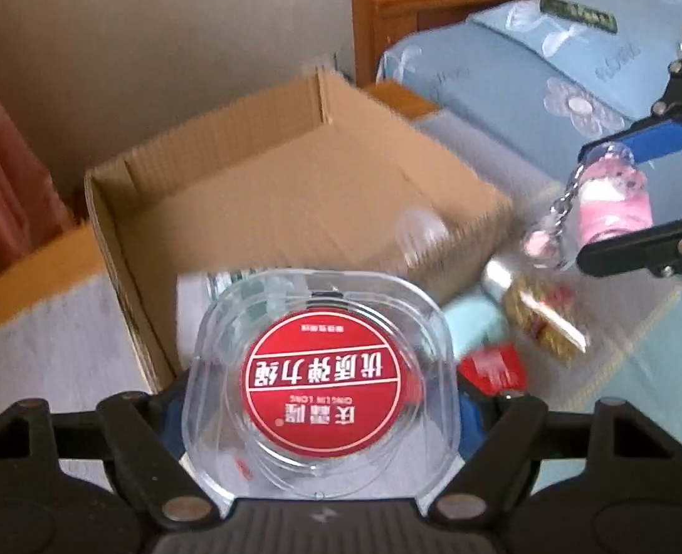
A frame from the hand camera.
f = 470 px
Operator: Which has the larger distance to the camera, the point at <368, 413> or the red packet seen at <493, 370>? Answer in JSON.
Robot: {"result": "red packet seen at <493, 370>"}
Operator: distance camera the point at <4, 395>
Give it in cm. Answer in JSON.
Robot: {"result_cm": 29.9}
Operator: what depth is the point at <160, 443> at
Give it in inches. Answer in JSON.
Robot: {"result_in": 3.1}
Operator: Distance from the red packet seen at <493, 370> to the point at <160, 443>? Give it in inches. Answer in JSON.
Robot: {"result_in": 8.8}
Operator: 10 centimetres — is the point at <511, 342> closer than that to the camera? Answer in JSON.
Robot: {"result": false}
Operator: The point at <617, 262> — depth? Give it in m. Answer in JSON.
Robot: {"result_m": 0.151}
